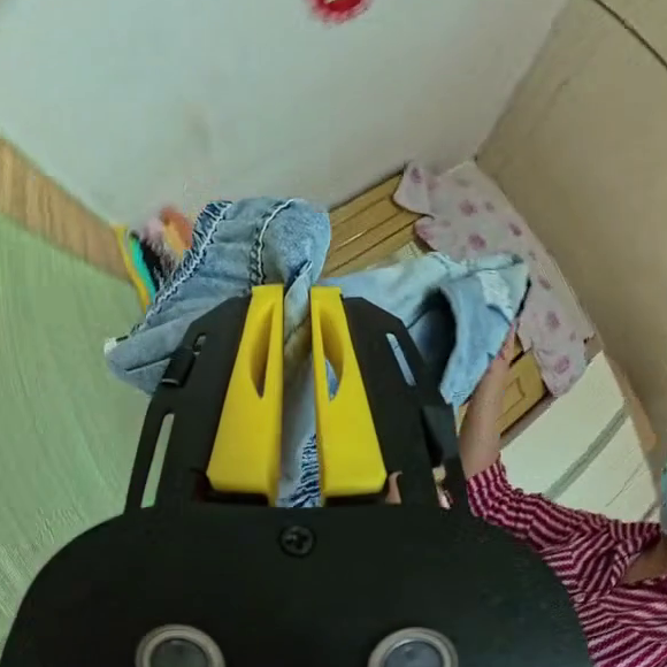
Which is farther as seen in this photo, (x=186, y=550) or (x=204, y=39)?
(x=204, y=39)

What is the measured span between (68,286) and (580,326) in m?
2.487

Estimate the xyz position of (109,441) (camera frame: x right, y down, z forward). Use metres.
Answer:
(-0.372, 0.194, 0.453)

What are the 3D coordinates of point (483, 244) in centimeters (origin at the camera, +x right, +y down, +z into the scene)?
(95.6, -53.6, 187.8)

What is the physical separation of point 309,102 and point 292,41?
28.2 centimetres

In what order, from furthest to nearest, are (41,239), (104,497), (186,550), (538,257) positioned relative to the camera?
(538,257) > (41,239) > (104,497) > (186,550)

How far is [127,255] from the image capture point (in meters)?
0.918

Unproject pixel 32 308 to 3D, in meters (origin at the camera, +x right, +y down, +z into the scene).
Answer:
(-0.511, -0.027, 0.400)

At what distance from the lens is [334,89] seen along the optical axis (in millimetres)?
957

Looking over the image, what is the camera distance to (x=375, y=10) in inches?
27.16

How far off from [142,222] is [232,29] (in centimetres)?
72.3

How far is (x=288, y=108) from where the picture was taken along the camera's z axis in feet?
3.071

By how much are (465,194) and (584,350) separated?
1.291 metres

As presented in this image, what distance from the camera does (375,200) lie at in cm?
192.3

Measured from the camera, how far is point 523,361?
5.729 ft

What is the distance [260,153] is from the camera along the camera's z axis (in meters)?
1.069

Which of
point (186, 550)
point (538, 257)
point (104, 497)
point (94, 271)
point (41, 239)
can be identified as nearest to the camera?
point (186, 550)

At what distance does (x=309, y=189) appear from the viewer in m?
1.513

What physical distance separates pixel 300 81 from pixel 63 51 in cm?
72.2

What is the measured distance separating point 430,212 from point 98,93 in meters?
1.858

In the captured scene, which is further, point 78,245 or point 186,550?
point 78,245

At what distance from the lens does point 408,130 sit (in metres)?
1.473

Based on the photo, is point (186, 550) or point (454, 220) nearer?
point (186, 550)
